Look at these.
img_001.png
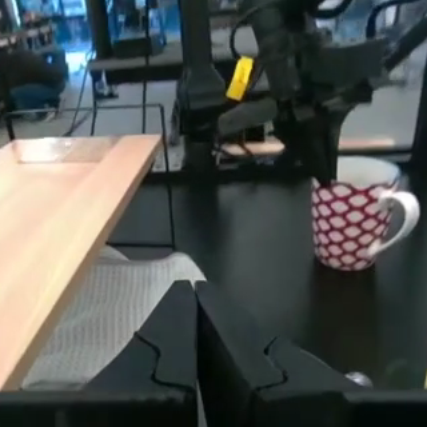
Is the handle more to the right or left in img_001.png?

right

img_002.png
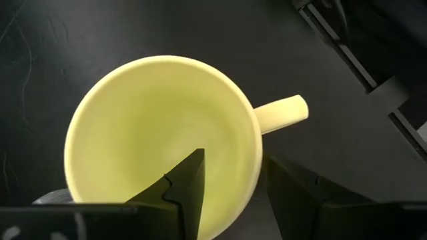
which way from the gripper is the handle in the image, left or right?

right

